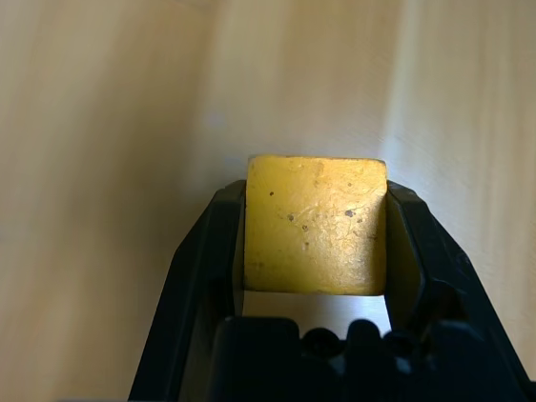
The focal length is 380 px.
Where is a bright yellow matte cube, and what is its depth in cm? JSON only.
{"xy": [315, 209], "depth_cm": 10.5}
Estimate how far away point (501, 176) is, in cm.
15.3
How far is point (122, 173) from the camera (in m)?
0.143
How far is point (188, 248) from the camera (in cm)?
8.7
